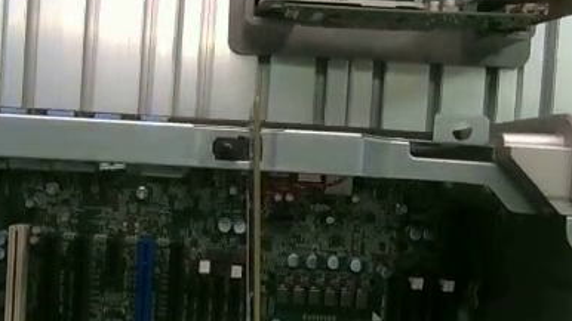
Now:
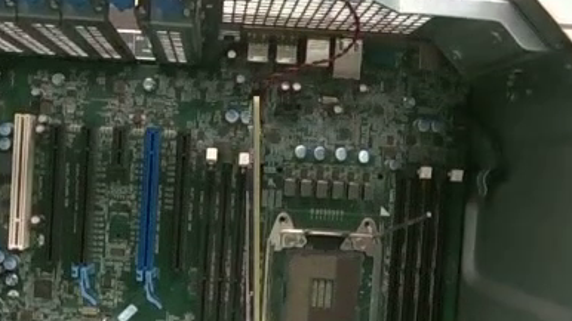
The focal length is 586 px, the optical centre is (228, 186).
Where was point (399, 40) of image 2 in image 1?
hidden
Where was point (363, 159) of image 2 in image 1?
[355, 268]
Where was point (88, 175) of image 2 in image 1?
[82, 282]
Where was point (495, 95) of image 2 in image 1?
[486, 211]
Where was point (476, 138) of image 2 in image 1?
[467, 246]
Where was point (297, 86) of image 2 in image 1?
[289, 197]
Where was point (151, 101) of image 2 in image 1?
[145, 209]
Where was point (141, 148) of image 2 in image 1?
[134, 256]
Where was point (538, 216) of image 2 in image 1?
out of view
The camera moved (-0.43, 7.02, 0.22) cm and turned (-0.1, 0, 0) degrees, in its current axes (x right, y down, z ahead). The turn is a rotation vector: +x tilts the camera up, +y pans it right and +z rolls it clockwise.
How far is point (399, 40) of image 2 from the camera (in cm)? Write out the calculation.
Same point in image 1: hidden, so can't triangulate
Estimated depth ≈ 35.5 cm
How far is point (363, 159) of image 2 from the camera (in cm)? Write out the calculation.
Same point in image 1: (355, 268)
Lens distortion: small
Without the rotation = (355, 268) rotated by (0.1, 0, 0) degrees = (355, 267)
Shift in y = 267 - 159 = 108 px
Pixels from centre = 267 - 186 = 81 px
Depth = (focal length · move down - pixels from centre · move ahead) / shift = (586 · 7.02 - 81 · 0.22) / 108 = (4113.72 - 17.82) / 108 = 4095.9 / 108 = 37.9 cm
